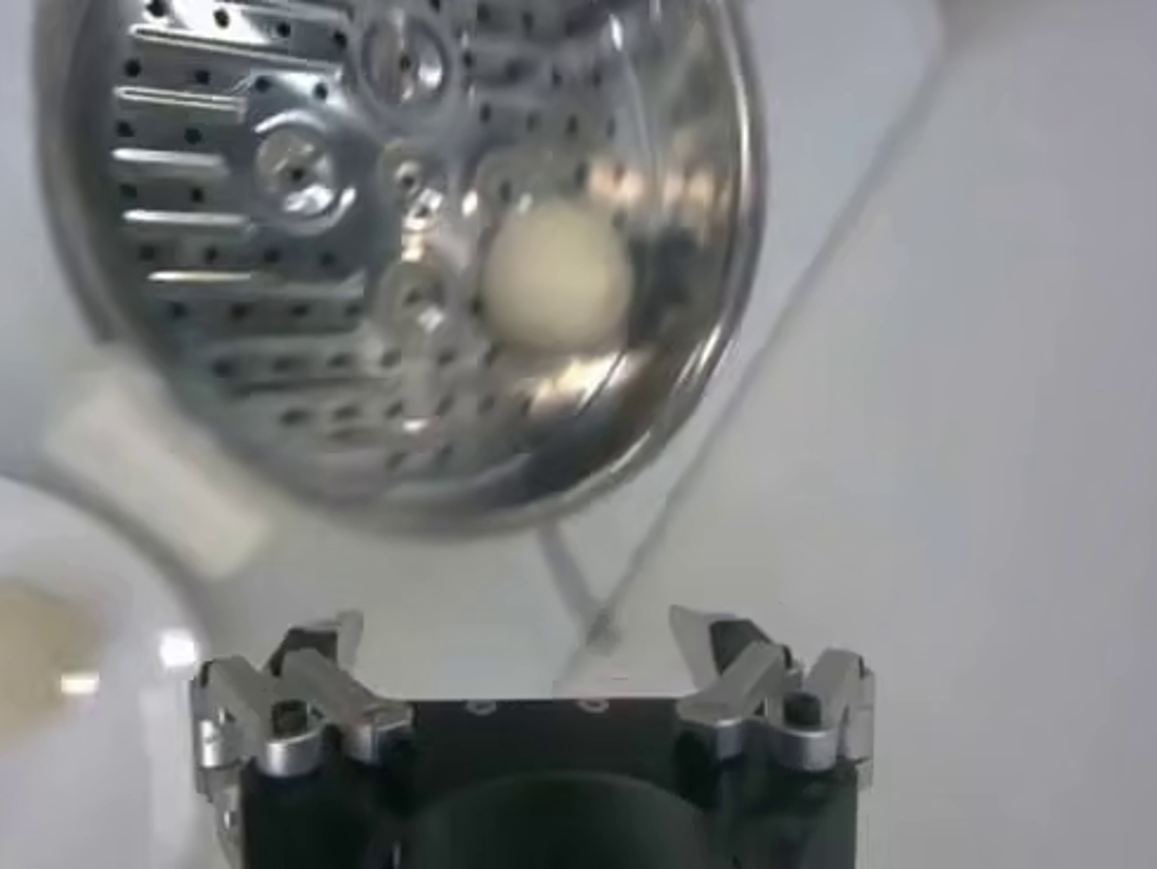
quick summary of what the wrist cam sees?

An open gripper faces a shiny perforated metal pan holding a pale round item, with part of a white dish holding something beige at the left, all on a light surface.

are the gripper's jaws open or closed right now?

The gripper's jaws are open.

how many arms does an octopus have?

An octopus has eight arms.

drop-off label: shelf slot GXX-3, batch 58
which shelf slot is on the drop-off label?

The shelf slot is GXX-3.

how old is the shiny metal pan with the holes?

Can't tell from the photo.

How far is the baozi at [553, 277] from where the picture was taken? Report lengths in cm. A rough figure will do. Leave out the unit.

36

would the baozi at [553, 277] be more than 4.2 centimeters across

Yes.

